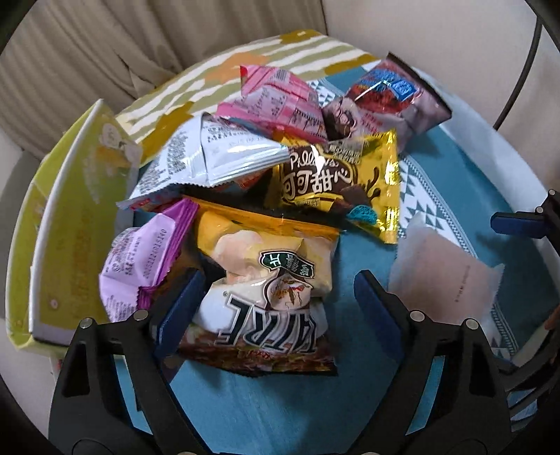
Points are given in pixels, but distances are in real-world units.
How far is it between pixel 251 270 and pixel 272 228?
0.095ft

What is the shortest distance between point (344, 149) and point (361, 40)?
106.0cm

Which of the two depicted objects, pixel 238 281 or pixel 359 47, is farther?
pixel 359 47

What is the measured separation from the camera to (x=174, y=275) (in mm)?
102

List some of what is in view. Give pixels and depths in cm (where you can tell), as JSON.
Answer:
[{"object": "teal cloth", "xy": [280, 402], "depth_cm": 11.5}, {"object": "purple packet", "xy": [139, 259], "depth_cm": 9.5}, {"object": "gold packet", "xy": [335, 182], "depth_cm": 13.6}, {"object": "yellow-green box", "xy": [66, 224]}, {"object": "silver packet", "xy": [209, 157], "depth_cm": 11.4}, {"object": "yellow-and-brown chip bag", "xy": [265, 290], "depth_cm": 9.0}]

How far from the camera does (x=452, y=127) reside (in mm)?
164

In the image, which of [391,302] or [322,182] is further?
[322,182]

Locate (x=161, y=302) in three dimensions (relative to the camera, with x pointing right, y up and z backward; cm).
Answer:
(-4.6, -3.4, -7.1)

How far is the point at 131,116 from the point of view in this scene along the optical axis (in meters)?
0.772

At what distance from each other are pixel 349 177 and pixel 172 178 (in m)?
0.111

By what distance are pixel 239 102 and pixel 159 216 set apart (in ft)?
0.366

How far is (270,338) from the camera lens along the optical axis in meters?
0.092

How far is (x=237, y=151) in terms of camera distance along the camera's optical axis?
0.370 ft

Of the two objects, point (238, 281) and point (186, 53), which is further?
point (186, 53)

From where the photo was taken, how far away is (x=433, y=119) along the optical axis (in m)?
0.132

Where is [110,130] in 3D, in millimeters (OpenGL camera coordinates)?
(-226, 115, -206)

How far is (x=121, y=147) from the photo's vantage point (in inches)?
9.08

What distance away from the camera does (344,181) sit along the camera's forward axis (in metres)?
0.137
